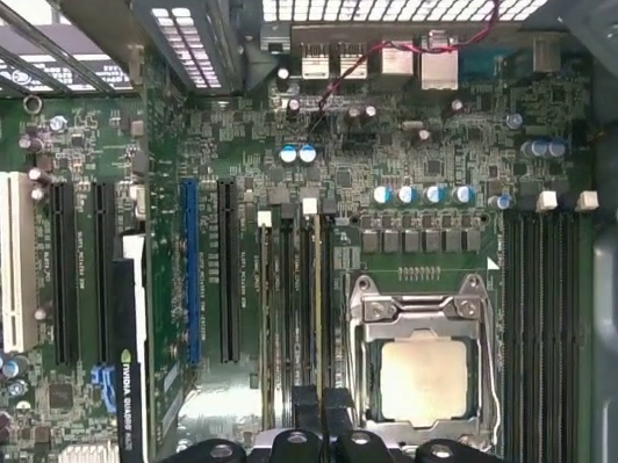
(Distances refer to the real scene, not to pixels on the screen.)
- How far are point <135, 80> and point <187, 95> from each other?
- 61 mm
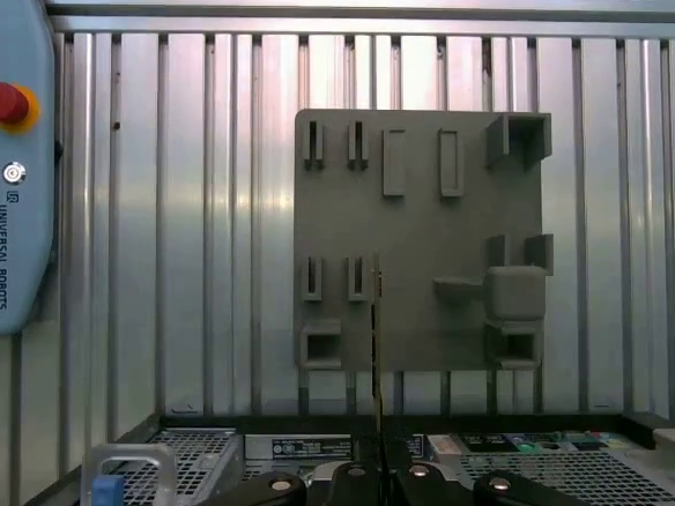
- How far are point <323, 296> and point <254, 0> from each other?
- 260 mm
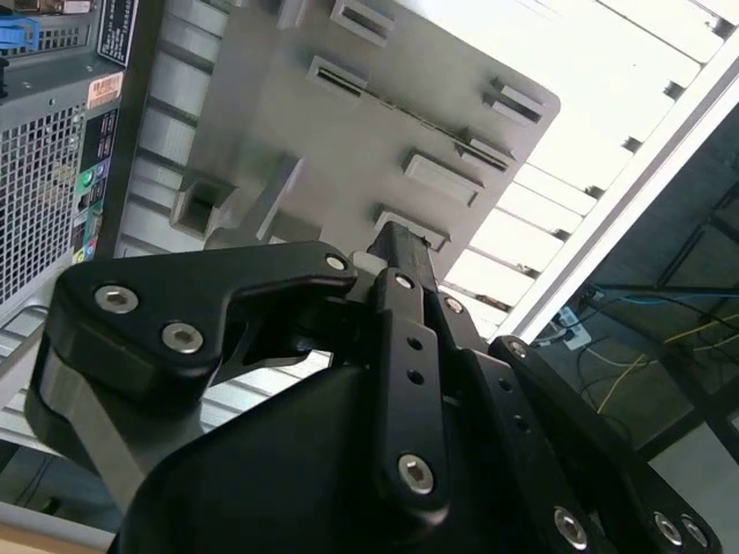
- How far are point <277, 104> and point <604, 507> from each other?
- 292 mm
